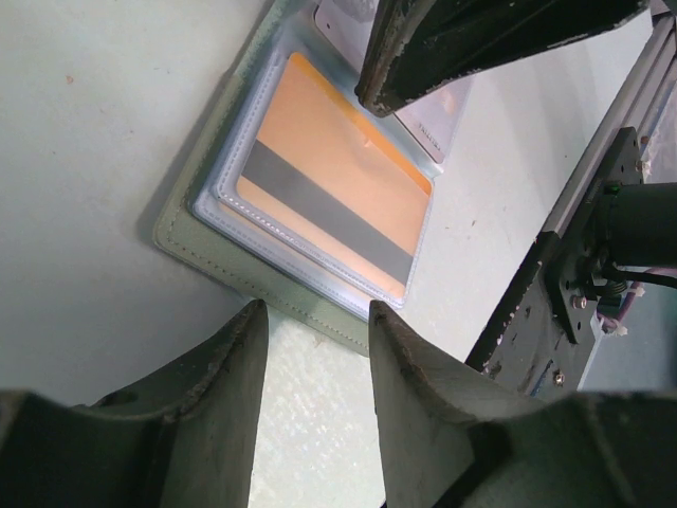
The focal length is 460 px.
Input: Compute the distance from the fingertips to the soft grey-green card holder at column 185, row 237.
Output: 47 millimetres
